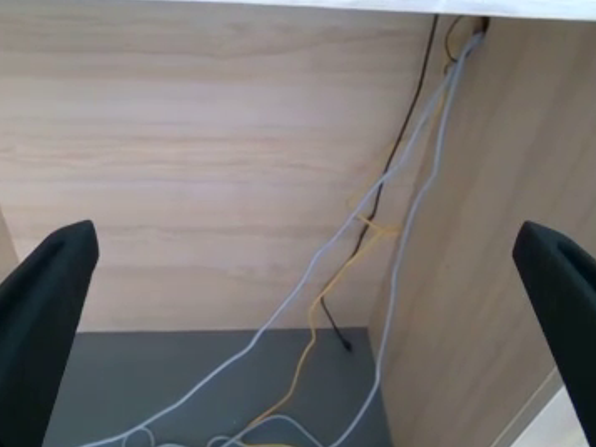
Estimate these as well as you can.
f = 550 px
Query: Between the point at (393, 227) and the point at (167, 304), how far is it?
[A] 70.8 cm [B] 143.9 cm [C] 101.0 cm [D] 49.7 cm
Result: D
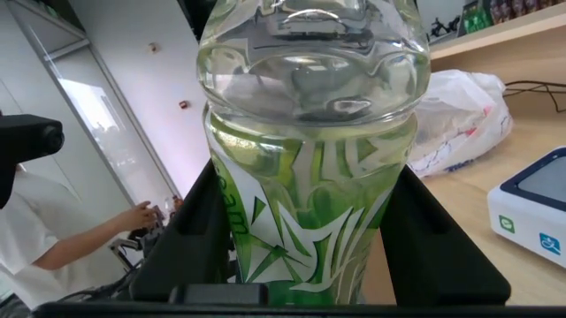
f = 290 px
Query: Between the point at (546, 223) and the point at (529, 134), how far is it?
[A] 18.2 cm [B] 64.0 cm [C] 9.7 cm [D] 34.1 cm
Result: D
